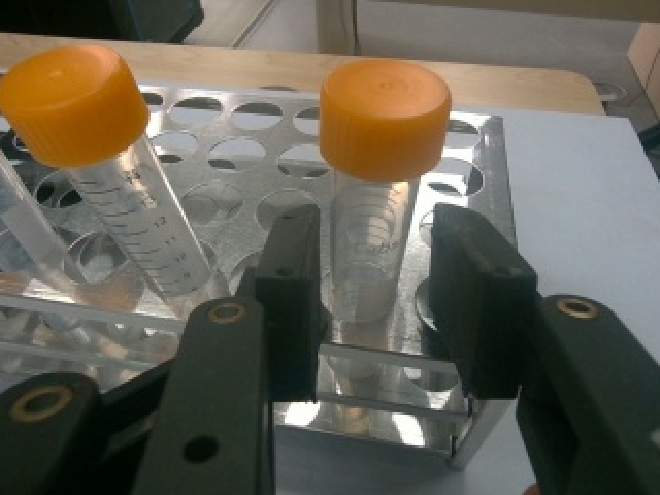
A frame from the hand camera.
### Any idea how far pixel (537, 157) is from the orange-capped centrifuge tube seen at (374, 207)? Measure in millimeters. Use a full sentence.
Between pixel (537, 157) and the orange-capped centrifuge tube seen at (374, 207), the distance is 228 millimeters.

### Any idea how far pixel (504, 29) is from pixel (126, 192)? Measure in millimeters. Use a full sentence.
Between pixel (504, 29) and pixel (126, 192), the distance is 2289 millimeters.

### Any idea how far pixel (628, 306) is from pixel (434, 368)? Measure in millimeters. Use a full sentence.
Between pixel (628, 306) and pixel (434, 368), the distance is 149 millimeters.

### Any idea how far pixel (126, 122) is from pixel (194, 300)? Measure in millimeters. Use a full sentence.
Between pixel (126, 122) and pixel (194, 300), the distance is 47 millimeters.

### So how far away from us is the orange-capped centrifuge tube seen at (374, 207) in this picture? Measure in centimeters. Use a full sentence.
Seen from the camera, the orange-capped centrifuge tube seen at (374, 207) lies at a depth of 7.5 centimeters.

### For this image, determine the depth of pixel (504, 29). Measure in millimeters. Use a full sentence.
Relative to the camera, pixel (504, 29) sits at a depth of 1987 millimeters.

